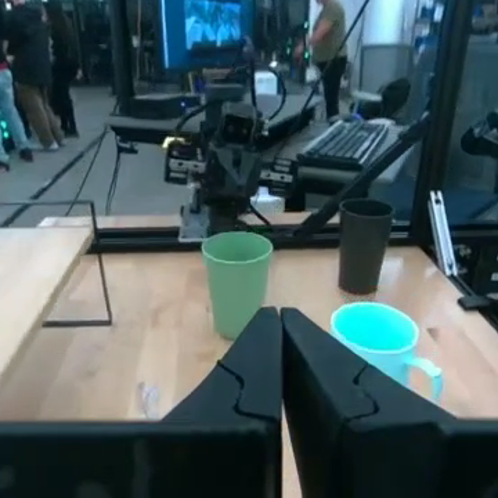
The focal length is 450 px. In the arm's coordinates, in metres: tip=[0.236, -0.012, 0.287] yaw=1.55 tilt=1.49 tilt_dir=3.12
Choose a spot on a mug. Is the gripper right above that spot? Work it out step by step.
Mug: pixel (371, 327)
Where the gripper would land: below the image
Offset right in the image ≈ 0.134 m
Offset up in the image ≈ 0.321 m
Image right, in the arm's axes = (cos(yaw), sin(yaw)) = (cos(1.55), sin(1.55)) = (0.021, 1.000)
Image up, in the arm's axes = (-sin(yaw), cos(yaw)) = (-1.000, 0.021)
Move = offset right * image right + offset up * image up = 0.134 * (0.021, 1.000) + 0.321 * (-1.000, 0.021) = (-0.318, 0.141) m
New position = tip + move = (0.236, -0.012) + (-0.318, 0.141) = (-0.082, 0.129) m
Distance to move = sqrt((-0.318)^2 + 0.141^2) = 0.348 m
Lined up (within 0.02 m)? 0.348 >= 0.02, so no
